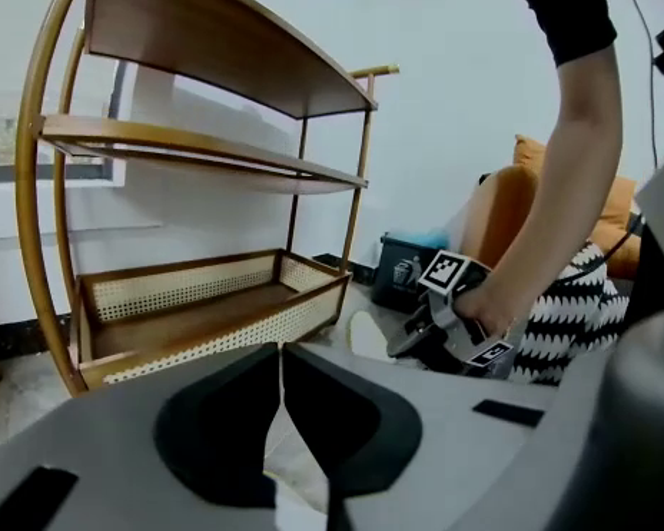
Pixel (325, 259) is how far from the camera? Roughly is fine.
117 centimeters
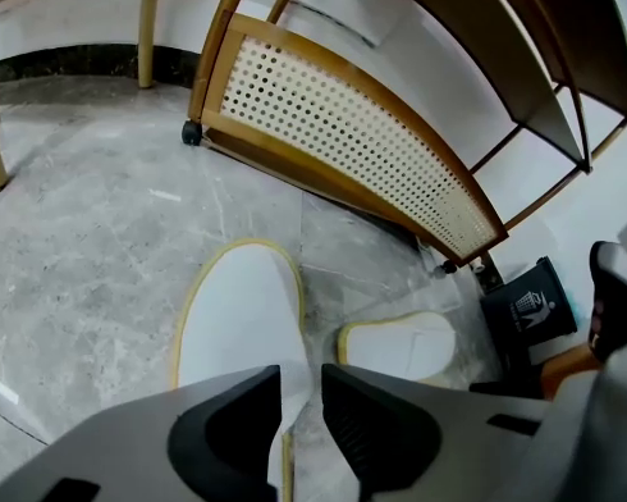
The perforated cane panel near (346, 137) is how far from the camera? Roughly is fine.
25 centimeters
